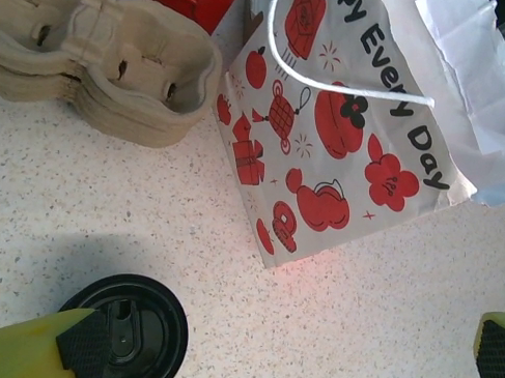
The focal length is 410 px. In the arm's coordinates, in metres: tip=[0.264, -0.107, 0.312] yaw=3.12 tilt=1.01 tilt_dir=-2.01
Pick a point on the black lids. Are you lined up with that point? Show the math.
Black lids: at (128, 340)
Going straight down, the gripper lands at: (86, 347)
Offset right in the picture ≈ 0.020 m
Offset up in the picture ≈ 0.004 m
Picture right, in the arm's axes = (cos(yaw), sin(yaw)) = (cos(3.12), sin(3.12)) = (-1.000, 0.022)
Picture up, in the arm's axes = (-sin(yaw), cos(yaw)) = (-0.022, -1.000)
Move = offset right × picture right + offset up × picture up = 0.020 × (-1.000, 0.022) + 0.004 × (-0.022, -1.000) = (-0.020, -0.004) m
Target = tip + move = (0.264, -0.107) + (-0.020, -0.004) = (0.244, -0.111) m
Distance to move = √((-0.020)² + (-0.004)²) = 0.02040 m
Lined up (within 0.02 m)? 0.02040 ≥ 0.02, so no
